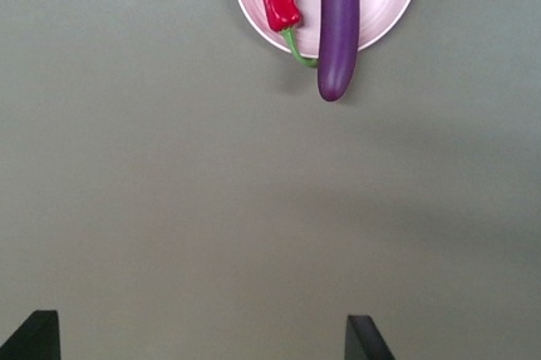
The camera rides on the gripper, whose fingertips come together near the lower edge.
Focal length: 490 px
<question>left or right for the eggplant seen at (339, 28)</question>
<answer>right</answer>
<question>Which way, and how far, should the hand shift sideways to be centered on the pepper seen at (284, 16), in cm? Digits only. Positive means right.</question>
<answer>6.4</answer>
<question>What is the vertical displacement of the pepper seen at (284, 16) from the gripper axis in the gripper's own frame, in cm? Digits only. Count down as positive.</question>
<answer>-18.4</answer>
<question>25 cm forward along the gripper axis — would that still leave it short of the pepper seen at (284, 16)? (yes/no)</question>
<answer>yes</answer>
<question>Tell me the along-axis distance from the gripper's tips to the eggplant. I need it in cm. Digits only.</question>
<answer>34.7</answer>
